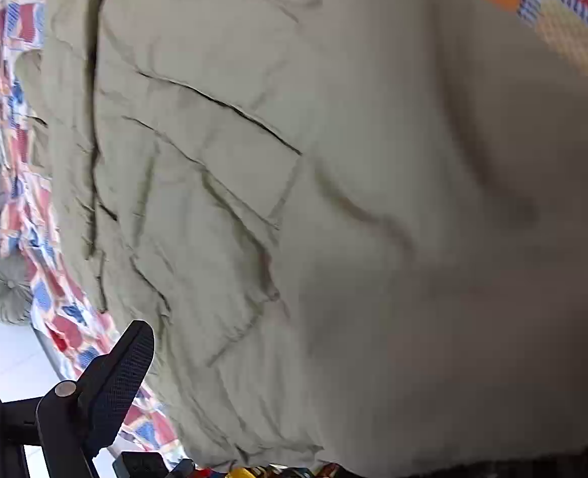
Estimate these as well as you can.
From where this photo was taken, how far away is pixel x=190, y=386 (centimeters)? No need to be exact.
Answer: Roughly 22 centimeters from the viewpoint.
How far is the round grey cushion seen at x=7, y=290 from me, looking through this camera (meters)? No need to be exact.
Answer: Its depth is about 0.88 meters.
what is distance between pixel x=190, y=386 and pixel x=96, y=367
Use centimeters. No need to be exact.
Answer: ~17 centimeters
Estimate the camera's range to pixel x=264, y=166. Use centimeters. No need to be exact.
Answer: Estimated at 12 centimeters.
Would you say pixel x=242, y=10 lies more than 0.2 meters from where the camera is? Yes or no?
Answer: no
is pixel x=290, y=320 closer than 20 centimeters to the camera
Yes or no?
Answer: yes
